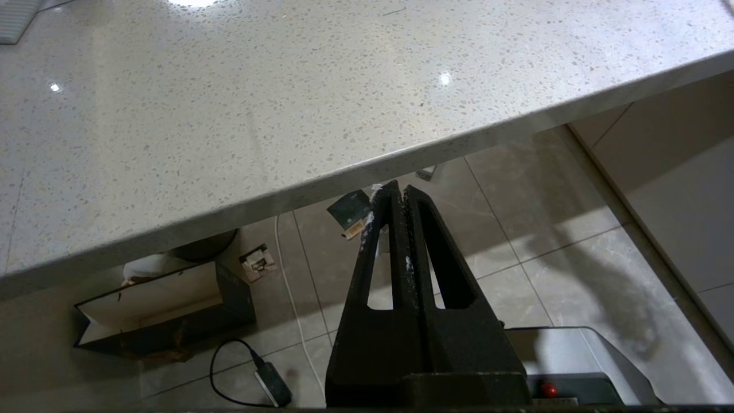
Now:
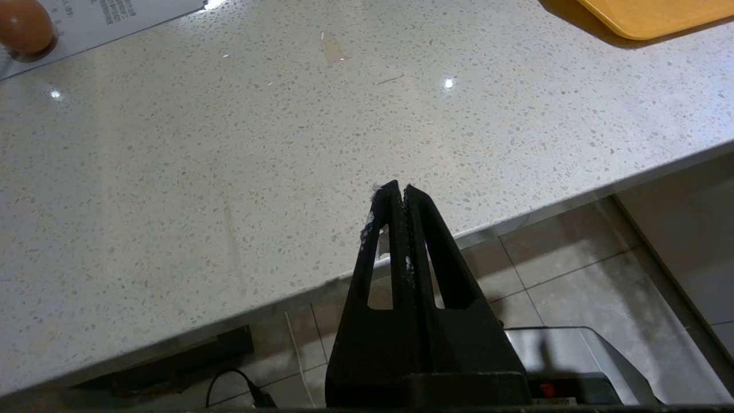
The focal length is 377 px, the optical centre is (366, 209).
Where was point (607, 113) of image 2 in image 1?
[588, 38]
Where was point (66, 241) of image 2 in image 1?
[105, 141]
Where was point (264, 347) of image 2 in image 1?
[266, 318]
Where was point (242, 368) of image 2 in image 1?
[245, 338]
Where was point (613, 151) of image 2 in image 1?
[593, 69]
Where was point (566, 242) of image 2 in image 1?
[558, 220]
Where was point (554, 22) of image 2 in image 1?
out of view
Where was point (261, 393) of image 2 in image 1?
[264, 361]
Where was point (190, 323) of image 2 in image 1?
[218, 203]
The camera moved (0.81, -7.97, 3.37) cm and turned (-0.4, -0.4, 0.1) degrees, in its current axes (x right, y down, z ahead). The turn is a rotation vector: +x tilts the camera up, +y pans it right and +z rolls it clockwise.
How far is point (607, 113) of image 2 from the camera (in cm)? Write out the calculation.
Match in image 1: (588, 38)
Lens distortion: small
Without the rotation = (588, 38) rotated by (0.4, 0.4, -0.1) degrees = (592, 34)
Shift in y = 34 - 113 = -79 px
Pixels from centre = 34 - 209 = -175 px
Depth = (focal length × move down - pixels from centre × move ahead) / shift = (377 × (-7.97) - (-175) × 3.37) / (-79) = (-3004.69 - (-589.75)) / (-79) = -2414.94 / (-79) = 30.6 cm
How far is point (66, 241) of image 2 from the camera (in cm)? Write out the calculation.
Match in image 1: (105, 141)
Lens distortion: small
Without the rotation = (105, 141) rotated by (0.4, 0.4, -0.1) degrees = (108, 139)
Shift in y = 139 - 241 = -102 px
Pixels from centre = 139 - 209 = -70 px
Depth = (focal length × move down - pixels from centre × move ahead) / shift = (377 × (-7.97) - (-70) × 3.37) / (-102) = (-3004.69 - (-235.9)) / (-102) = -2768.79 / (-102) = 27.1 cm
